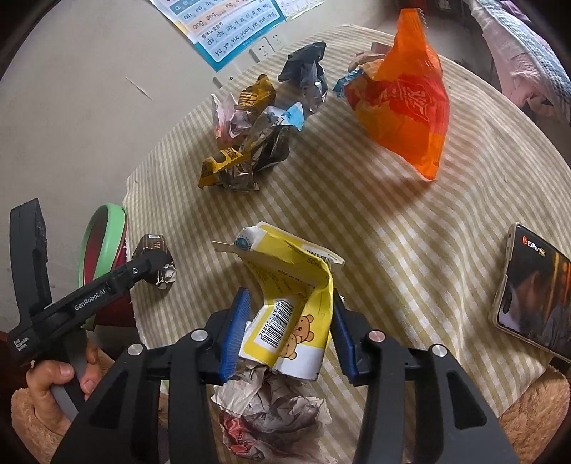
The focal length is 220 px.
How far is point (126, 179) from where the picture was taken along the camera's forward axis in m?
0.461

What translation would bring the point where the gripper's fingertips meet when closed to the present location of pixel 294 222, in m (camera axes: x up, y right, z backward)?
(0.051, 0.006, -0.043)

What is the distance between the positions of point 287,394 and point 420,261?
112 millimetres

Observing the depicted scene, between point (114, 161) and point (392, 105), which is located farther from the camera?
point (114, 161)

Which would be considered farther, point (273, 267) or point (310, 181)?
point (310, 181)

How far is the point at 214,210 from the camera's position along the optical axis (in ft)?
0.696

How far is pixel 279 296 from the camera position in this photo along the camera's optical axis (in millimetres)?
132

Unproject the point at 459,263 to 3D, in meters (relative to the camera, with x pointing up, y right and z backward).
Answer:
(-0.014, 0.108, -0.105)

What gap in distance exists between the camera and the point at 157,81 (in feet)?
1.262

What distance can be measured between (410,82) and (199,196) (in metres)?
0.226

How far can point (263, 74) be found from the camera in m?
0.201

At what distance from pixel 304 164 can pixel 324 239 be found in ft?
0.235

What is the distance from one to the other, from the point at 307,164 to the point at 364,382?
0.167m

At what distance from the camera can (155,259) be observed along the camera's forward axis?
0.185 meters

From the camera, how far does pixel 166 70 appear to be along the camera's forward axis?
1.253ft

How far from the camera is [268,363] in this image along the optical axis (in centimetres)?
10.3

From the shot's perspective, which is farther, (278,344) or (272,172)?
(272,172)

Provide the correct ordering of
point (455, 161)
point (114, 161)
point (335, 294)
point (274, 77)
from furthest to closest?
1. point (114, 161)
2. point (274, 77)
3. point (455, 161)
4. point (335, 294)

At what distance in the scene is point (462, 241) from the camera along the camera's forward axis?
0.108m

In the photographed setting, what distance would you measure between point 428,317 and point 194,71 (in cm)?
71.5

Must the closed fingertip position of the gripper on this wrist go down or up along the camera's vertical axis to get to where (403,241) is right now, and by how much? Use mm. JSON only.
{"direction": "up", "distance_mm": 36}

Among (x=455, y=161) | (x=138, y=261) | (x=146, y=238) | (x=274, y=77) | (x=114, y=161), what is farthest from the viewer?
(x=114, y=161)

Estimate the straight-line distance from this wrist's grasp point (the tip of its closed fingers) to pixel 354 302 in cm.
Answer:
4.5

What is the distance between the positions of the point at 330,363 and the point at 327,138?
0.182m

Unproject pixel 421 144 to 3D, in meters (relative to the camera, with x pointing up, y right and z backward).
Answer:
(0.065, 0.092, -0.118)

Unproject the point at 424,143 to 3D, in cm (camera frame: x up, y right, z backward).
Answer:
(6.5, 9.3, -11.5)

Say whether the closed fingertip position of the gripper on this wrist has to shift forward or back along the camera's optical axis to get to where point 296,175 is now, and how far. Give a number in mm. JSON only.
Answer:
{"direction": "forward", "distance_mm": 55}
